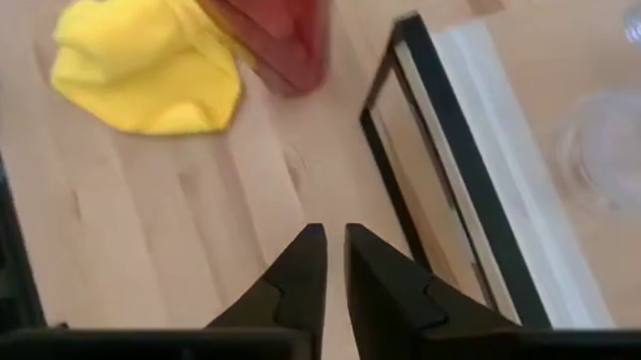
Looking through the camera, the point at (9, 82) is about 37.4 cm away.
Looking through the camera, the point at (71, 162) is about 36.7 cm away.
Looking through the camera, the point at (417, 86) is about 19.8 cm away.
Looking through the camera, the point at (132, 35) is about 32.5 cm away.
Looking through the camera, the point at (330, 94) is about 36.9 cm away.
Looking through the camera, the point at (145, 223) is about 36.1 cm away.
